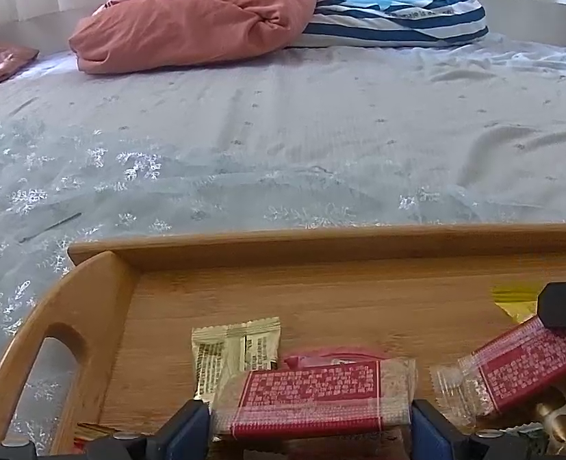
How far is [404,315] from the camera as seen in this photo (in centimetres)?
25.3

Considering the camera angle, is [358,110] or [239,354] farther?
[358,110]

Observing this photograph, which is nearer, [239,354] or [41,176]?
[239,354]

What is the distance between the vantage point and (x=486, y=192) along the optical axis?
401 millimetres

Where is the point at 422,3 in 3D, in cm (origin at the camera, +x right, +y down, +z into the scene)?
(32.8, -56.0, 113.1)

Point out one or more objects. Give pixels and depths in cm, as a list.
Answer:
- red snack bar (315,398): 15.2 cm
- beige packet (236,353): 23.0 cm
- bamboo tray (356,244): 29.5 cm
- striped pillow (397,7): 112.8 cm
- pink pillow (205,21): 92.3 cm

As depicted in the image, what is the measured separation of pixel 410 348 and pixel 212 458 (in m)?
0.12

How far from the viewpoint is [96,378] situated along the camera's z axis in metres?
0.21

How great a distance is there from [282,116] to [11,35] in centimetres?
129.7

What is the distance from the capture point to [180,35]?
3.019ft

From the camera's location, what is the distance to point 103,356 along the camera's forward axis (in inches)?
8.88

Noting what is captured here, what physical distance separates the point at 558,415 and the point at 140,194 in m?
0.33

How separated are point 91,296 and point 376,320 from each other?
14.6 centimetres

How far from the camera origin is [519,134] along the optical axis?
1.815ft

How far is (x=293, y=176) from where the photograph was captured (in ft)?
1.32

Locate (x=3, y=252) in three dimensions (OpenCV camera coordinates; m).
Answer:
(-0.196, 0.011, 0.320)

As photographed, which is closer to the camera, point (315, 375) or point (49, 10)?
point (315, 375)

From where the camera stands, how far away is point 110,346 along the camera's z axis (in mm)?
234
